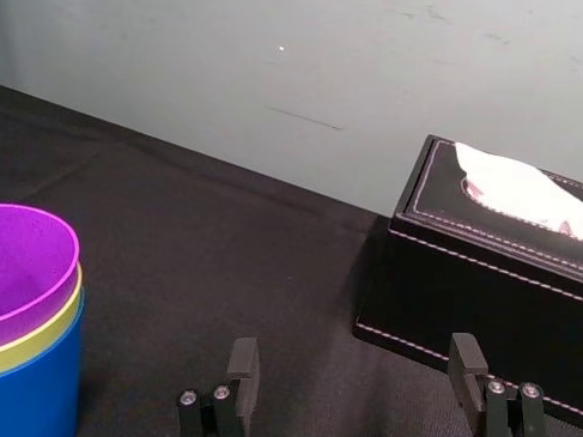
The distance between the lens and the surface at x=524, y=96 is 0.546 metres.
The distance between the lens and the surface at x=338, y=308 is 0.315 metres.
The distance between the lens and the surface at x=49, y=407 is 0.184 metres.
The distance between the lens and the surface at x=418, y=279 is 0.256 metres.
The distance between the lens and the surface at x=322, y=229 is 0.385 metres.
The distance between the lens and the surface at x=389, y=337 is 0.286 metres.
